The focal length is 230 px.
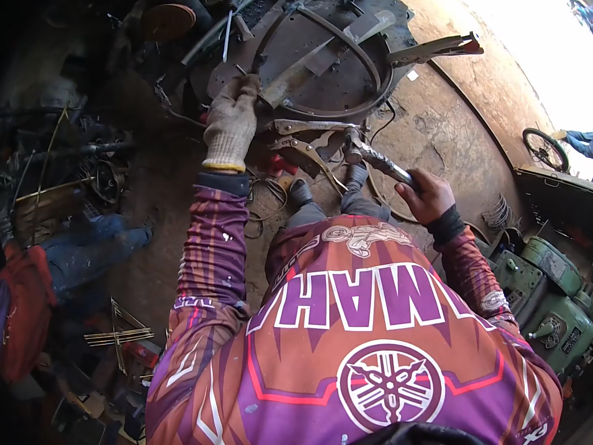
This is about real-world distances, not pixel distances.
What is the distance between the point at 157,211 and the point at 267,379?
138.4 centimetres

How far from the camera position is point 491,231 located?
128.3 cm

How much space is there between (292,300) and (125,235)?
117.9 centimetres

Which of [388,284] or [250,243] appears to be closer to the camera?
[388,284]

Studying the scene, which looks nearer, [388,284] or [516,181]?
[388,284]

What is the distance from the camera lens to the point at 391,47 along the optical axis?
30.0 cm

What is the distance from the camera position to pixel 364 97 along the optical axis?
0.334 meters

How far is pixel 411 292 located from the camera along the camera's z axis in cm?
20.7

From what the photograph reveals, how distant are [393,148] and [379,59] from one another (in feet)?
3.059

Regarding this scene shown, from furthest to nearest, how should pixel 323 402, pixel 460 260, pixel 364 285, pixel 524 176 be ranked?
pixel 524 176 > pixel 460 260 > pixel 364 285 > pixel 323 402

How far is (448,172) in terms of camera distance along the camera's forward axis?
1175 millimetres

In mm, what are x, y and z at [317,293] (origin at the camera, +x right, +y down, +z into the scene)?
(22, 77, 240)

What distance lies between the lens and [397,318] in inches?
7.54

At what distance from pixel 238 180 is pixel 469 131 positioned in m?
1.520

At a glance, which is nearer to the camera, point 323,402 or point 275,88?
point 323,402

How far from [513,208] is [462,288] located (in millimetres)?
1777

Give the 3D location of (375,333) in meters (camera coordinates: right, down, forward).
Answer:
(0.071, 0.102, 0.183)

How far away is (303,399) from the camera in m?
0.129

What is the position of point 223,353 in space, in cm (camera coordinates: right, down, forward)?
(-7.5, 12.8, 19.0)

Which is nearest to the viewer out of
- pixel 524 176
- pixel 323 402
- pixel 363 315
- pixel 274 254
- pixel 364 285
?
pixel 323 402

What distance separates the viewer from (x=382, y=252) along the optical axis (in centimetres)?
25.3

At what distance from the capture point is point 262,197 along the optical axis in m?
1.247

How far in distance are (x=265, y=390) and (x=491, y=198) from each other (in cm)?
180.4
